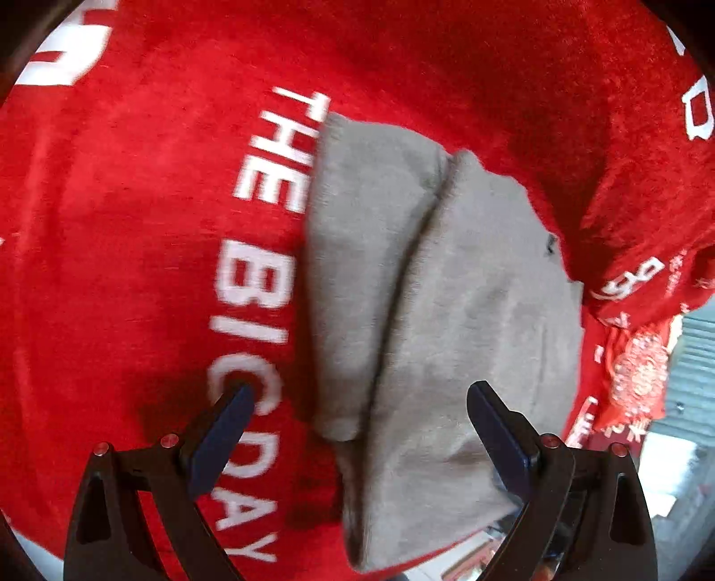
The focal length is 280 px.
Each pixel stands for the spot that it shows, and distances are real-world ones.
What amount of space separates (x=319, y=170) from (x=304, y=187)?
0.013m

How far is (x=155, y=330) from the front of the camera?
9.6 cm

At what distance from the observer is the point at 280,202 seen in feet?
0.412

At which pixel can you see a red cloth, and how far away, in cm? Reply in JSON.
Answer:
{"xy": [134, 224], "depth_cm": 9.1}

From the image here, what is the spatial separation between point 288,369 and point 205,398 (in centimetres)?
4.3

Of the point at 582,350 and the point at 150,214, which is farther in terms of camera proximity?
the point at 582,350

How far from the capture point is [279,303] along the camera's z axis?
0.410 ft

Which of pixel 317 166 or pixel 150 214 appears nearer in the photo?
pixel 150 214

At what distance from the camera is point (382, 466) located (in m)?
0.131

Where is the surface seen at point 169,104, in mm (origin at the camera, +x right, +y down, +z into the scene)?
(-102, -107, 92)

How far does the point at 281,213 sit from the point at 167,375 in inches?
3.66

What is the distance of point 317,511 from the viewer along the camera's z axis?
132 millimetres

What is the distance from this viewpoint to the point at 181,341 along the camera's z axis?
0.334 ft

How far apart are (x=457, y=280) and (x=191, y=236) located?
15.2 centimetres

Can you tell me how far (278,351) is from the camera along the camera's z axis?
0.125 m

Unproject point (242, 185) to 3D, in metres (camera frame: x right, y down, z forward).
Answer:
(-0.056, -0.057, 0.116)

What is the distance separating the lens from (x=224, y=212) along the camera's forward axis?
0.112 metres

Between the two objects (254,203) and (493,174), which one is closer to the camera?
(254,203)
